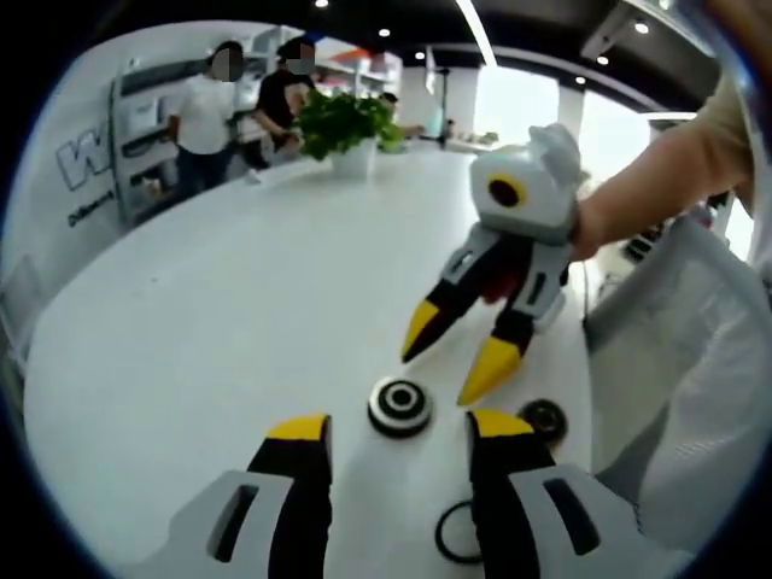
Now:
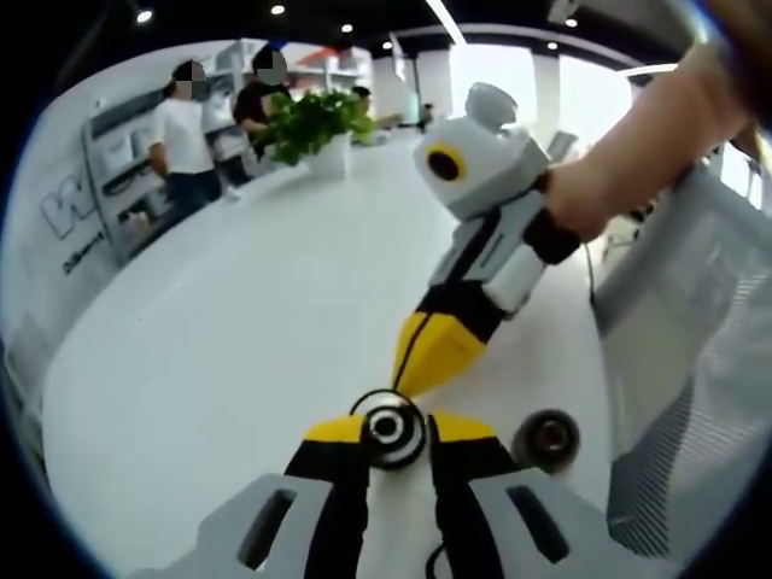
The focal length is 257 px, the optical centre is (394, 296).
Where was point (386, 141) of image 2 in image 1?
[407, 151]
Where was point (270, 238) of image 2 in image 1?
[293, 224]
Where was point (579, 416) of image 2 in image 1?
[567, 409]
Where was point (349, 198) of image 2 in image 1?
[370, 199]
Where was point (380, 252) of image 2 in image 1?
[400, 252]
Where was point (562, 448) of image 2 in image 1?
[553, 430]
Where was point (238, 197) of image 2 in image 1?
[258, 180]
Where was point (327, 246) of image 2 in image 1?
[349, 240]
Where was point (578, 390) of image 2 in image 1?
[566, 390]
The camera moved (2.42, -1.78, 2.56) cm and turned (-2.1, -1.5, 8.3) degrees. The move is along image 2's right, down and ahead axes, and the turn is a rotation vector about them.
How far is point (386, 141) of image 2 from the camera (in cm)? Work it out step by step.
Match in image 1: (407, 151)
Lens distortion: too large to triangulate
Depth ~ 123.3 cm
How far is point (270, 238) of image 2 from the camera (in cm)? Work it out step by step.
Match in image 1: (293, 224)
Lens distortion: too large to triangulate
Depth ~ 40.2 cm
